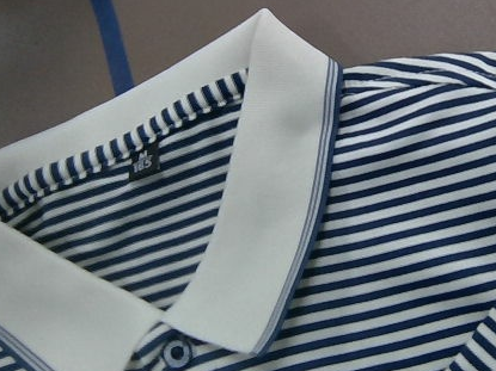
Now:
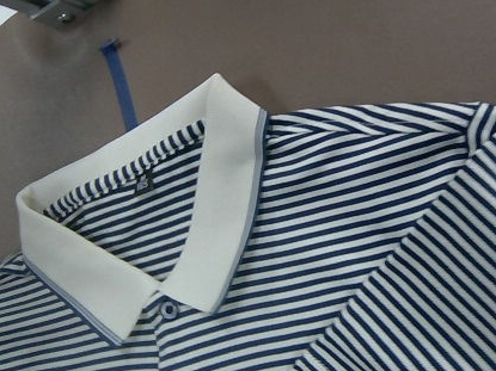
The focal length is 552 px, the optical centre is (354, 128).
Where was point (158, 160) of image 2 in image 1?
[169, 129]
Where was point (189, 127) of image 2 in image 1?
[220, 81]
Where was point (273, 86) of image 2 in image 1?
[342, 31]
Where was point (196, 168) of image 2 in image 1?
[229, 140]
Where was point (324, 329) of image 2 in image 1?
out of view
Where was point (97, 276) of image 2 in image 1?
[59, 303]
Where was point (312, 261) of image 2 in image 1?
[413, 272]
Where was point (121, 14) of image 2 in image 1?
out of view
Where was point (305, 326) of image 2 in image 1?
out of view
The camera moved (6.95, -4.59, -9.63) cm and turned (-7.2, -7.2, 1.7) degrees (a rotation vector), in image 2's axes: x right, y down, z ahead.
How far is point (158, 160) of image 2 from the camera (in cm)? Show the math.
In image 1: (169, 129)
Lens distortion: small
With the camera's turn undone = (169, 129) rotated by (7.2, 7.2, -1.7) degrees = (242, 65)
Parallax in y = 65 - 160 = -95 px
Pixels from centre = 65 - 128 = -63 px
Depth = (focal length × move down - pixels from centre × move ahead) / parallax = (552 × (-4.59) - (-63) × (-9.63)) / (-95) = (-2533.68 - 606.69) / (-95) = -3140.37 / (-95) = 33.1 cm
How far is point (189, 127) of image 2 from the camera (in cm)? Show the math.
In image 1: (220, 81)
Lens distortion: small
With the camera's turn undone = (220, 81) rotated by (7.2, 7.2, -1.7) degrees = (288, 15)
Parallax in y = 15 - 127 = -112 px
Pixels from centre = 15 - 128 = -113 px
Depth = (focal length × move down - pixels from centre × move ahead) / parallax = (552 × (-4.59) - (-113) × (-9.63)) / (-112) = (-2533.68 - 1088.19) / (-112) = -3621.87 / (-112) = 32.3 cm
